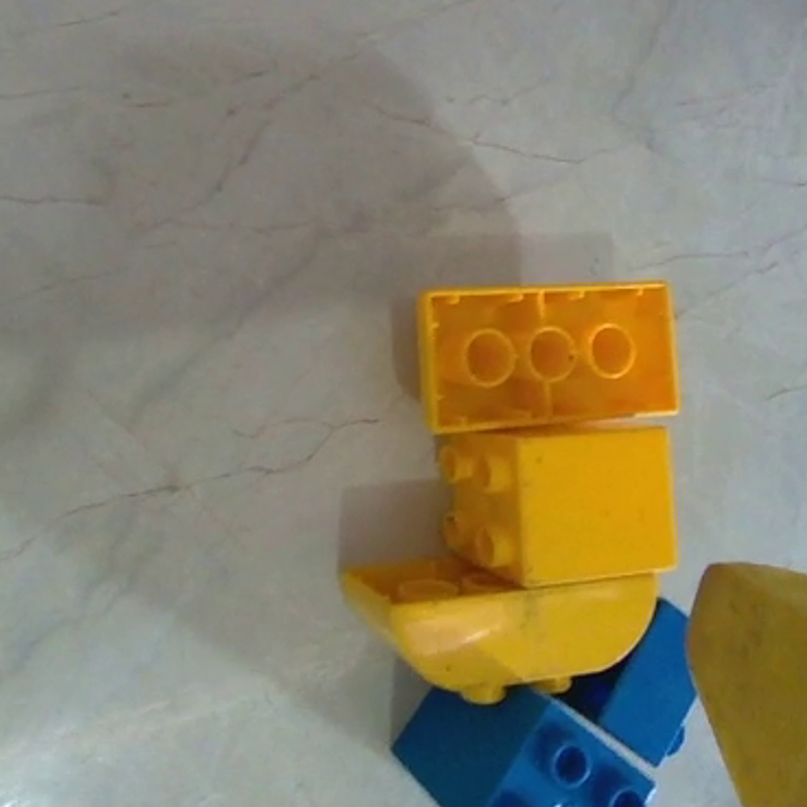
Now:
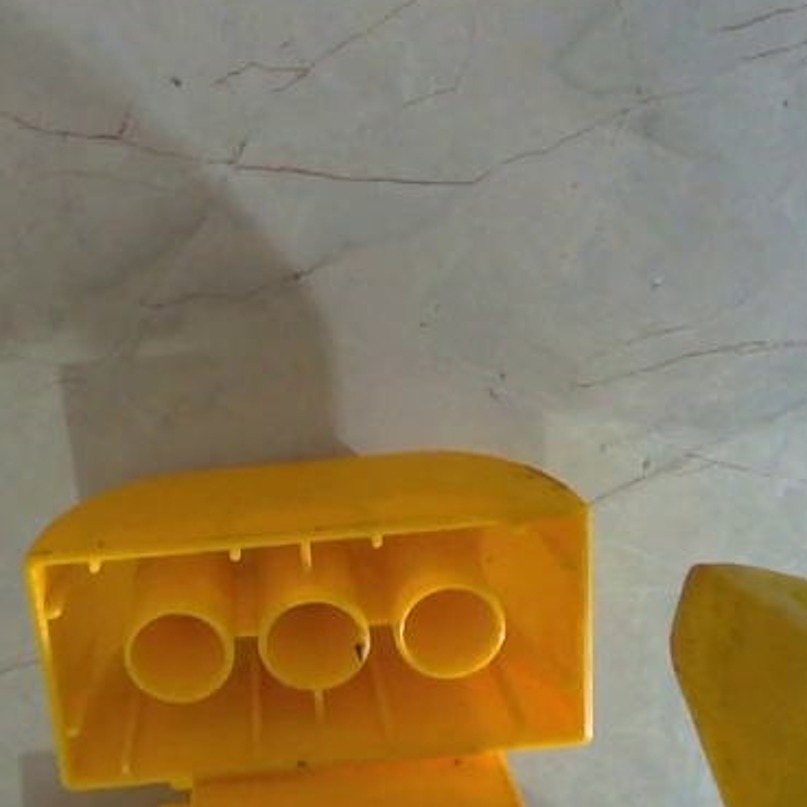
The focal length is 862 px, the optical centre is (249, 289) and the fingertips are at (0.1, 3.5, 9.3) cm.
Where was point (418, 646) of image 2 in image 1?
[598, 358]
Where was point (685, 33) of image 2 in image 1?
[661, 105]
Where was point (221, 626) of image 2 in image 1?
[508, 341]
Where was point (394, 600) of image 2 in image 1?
[586, 331]
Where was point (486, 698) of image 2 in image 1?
[629, 391]
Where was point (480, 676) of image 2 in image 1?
[626, 378]
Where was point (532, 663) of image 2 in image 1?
[648, 372]
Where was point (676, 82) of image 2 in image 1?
[660, 125]
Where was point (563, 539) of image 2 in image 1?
[658, 301]
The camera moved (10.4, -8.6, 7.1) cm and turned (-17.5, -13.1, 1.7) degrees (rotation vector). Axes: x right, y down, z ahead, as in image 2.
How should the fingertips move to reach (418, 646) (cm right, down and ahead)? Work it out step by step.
Same point in image 1: (598, 358)
Lens distortion: small
Corrected for the turn = (598, 358) rotated by (17.5, 13.1, -1.7) degrees = (869, 66)
Shift in y = 66 - 646 = -580 px
Pixels from centre = 66 - 289 = -223 px
Depth = (focal length * move down - pixels from centre * move ahead) / shift = (862 * (-8.6) - (-223) * 7.1) / (-580) = (-7413.2 - (-1583.3)) / (-580) = -5829.9 / (-580) = 10.1 cm
Right of the camera = (x - centre x) * depth / focal length = (418 - 249) * 10.1 / 862 = 2.0 cm
Down from the camera = (y - centre y) * depth / focal length = (646 - 289) * 10.1 / 862 = 4.2 cm
Offset = (right, down, depth) - fingertips = (2.0, 4.2, 10.1) - (0.1, 3.5, 9.3) = (1.9, 0.7, 0.8) cm
If I closed now, would that point be between the fingertips? maybe
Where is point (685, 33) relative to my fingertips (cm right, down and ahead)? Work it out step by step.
Same point in image 1: (661, 105)
Lens distortion: small
Corrected for the turn = (661, 105) rotated by (17.5, 13.1, -1.7) degrees = (1013, -283)
Shift in x = 1013 - 685 = 328 px
Pixels from centre = 1013 - 249 = 764 px
Depth = (focal length * move right - pixels from centre * move ahead) / shift = (862 * 10.4 - 764 * 7.1) / 328 = (8964.8 - 5424.4) / 328 = 3540.4 / 328 = 10.8 cm
Right of the camera = (x - centre x) * depth / focal length = (685 - 249) * 10.8 / 862 = 5.5 cm
Down from the camera = (y - centre y) * depth / focal length = (33 - 289) * 10.8 / 862 = -3.2 cm
Offset = (right, down, depth) - fingertips = (5.5, -3.2, 10.8) - (0.1, 3.5, 9.3) = (5.4, -6.7, 1.5) cm
If I closed now, would that point be between the fingertips? no
